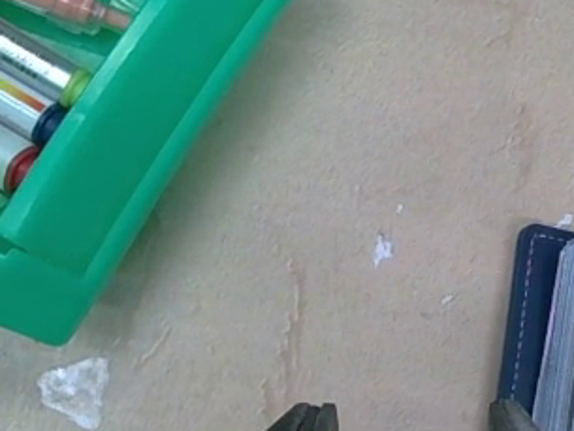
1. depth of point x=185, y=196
The camera is separated from point x=185, y=196 by 0.22m.
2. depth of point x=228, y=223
The camera is separated from point x=228, y=223 by 0.22m.
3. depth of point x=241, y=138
The camera is separated from point x=241, y=138 by 0.22m.
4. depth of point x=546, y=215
The camera is separated from point x=546, y=215 by 0.23m.
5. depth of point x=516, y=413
The camera is separated from point x=516, y=413 by 0.13m.
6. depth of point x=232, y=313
The camera is separated from point x=232, y=313 by 0.22m.
